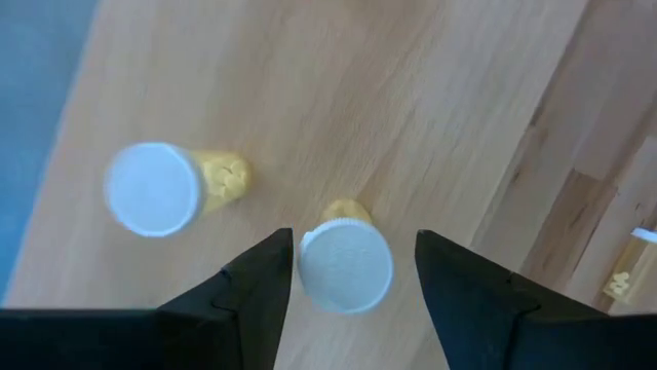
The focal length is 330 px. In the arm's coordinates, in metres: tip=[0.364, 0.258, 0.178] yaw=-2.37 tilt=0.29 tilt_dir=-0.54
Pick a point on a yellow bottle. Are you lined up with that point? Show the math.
Yellow bottle: pixel (344, 261)
Where the gripper would land: (361, 245)
Gap right in the image ≈ -0.006 m
Gap up in the image ≈ 0.000 m
Image right, in the arm's axes = (cos(yaw), sin(yaw)) = (cos(-2.37), sin(-2.37)) = (-0.717, -0.697)
Image up, in the arm's axes = (-sin(yaw), cos(yaw)) = (0.697, -0.717)
Move = gap right · image right + gap up · image up = -0.006 · (-0.717, -0.697) + 0.000 · (0.697, -0.717) = (0.004, 0.004) m
Target = tip + move = (0.364, 0.258) + (0.004, 0.004) = (0.368, 0.262) m
Distance to move = √(0.004² + 0.004²) = 0.006 m
Lined up (within 0.02 m)? 0.006 < 0.02, so yes
